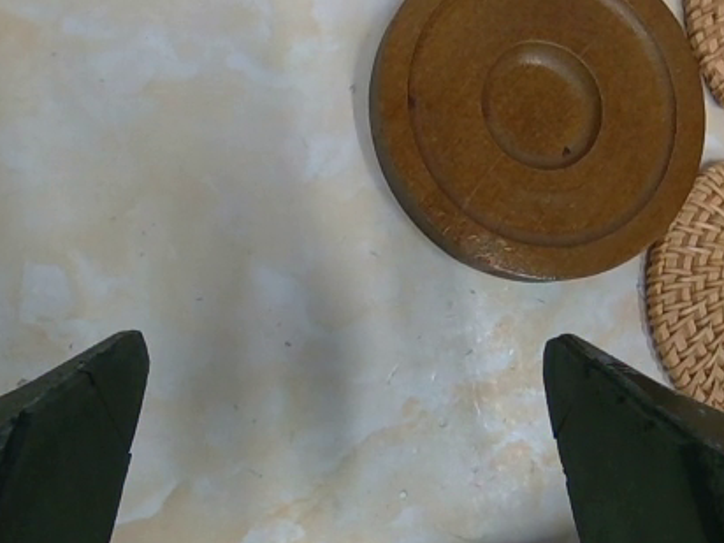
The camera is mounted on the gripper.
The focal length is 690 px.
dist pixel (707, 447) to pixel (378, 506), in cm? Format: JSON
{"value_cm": 13.3}

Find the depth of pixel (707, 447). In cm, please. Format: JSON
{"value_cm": 8.6}

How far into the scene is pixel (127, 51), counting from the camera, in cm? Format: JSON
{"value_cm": 19.7}

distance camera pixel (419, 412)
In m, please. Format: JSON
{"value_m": 0.209}

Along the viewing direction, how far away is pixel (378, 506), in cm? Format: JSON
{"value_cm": 20.5}

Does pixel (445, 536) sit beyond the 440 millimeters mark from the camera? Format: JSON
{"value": false}

